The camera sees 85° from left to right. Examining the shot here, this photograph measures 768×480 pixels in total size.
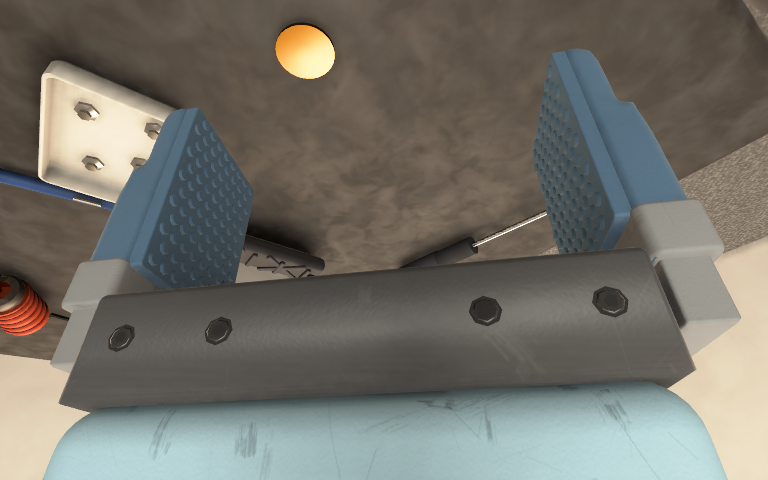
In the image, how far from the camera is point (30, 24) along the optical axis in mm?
350

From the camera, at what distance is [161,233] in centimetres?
9.7

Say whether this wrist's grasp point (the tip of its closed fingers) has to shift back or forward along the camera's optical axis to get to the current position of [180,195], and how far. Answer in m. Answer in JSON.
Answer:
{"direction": "back", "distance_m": 0.022}

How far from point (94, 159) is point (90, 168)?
0.012 m

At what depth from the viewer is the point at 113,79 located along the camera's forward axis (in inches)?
15.56

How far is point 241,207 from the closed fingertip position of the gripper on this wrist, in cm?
5.1

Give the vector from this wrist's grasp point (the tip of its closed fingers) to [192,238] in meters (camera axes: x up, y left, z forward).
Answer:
(-0.032, 0.047, -0.020)

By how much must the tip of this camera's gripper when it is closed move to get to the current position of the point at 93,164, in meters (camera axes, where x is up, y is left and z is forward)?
(0.053, 0.326, 0.345)

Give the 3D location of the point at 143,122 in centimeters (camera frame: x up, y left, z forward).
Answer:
(12.2, 24.9, 43.4)

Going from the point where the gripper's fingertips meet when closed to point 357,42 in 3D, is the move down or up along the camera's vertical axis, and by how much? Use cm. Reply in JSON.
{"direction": "up", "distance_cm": 14.3}

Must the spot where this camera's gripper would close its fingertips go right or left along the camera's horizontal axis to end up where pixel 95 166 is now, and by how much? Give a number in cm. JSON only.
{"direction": "left", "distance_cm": 32.5}

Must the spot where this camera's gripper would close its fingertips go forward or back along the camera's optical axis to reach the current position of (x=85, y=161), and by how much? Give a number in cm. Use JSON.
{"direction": "forward", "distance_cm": 34.4}

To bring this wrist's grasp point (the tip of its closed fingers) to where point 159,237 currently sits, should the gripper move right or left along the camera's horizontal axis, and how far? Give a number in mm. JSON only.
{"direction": "left", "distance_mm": 50}

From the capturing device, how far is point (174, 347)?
0.069 m

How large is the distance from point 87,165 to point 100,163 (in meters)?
0.013

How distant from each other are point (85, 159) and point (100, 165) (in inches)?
0.59

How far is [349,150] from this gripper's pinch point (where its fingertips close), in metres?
0.362

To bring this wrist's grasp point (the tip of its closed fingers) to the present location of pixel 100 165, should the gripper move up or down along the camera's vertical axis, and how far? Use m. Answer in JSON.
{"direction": "up", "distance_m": 0.053}

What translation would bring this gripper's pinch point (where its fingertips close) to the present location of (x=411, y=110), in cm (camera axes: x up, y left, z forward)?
(10.2, -3.1, 30.8)

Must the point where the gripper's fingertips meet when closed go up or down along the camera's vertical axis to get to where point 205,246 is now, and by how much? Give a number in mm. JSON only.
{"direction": "down", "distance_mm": 34}
